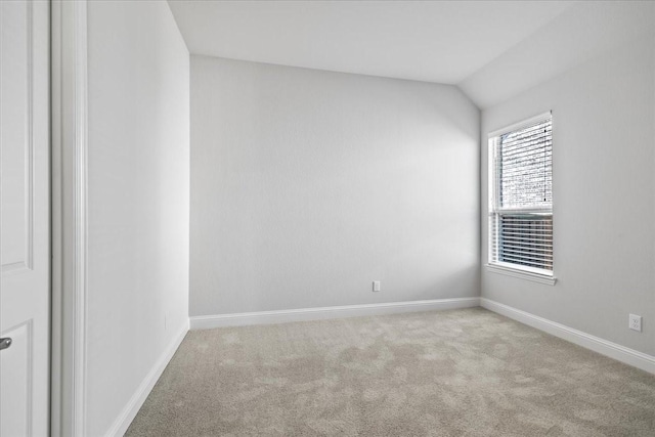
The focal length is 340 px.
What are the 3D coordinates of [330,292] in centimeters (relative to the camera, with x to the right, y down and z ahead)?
(3, 84, 386)

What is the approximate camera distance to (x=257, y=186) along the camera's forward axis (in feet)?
12.0

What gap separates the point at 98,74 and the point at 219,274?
2358 mm

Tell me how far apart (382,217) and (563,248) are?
1821 millimetres

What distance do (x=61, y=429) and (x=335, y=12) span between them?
123 inches

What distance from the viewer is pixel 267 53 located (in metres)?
3.46

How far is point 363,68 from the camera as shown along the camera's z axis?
3.80 m

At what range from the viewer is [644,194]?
258 cm

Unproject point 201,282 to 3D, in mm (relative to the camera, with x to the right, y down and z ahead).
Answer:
(-1305, 666, 3498)

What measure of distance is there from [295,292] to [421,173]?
6.84 ft

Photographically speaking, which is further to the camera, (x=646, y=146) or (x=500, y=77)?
(x=500, y=77)

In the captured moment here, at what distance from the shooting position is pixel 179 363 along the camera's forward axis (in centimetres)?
266

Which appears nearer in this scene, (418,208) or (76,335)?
(76,335)

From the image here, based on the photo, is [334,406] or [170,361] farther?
[170,361]

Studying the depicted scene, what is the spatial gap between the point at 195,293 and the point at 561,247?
3.66 metres

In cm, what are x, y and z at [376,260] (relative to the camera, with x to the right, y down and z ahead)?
(58, 50, 402)

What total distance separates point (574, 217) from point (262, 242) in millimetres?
3053

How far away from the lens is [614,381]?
2381 millimetres

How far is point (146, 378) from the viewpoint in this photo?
2178 mm

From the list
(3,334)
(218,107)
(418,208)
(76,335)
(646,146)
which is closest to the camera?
(3,334)

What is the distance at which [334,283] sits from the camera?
387 centimetres

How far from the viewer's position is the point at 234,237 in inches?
141

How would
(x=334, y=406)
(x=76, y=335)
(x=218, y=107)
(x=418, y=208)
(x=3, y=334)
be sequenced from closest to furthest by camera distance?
(x=3, y=334), (x=76, y=335), (x=334, y=406), (x=218, y=107), (x=418, y=208)
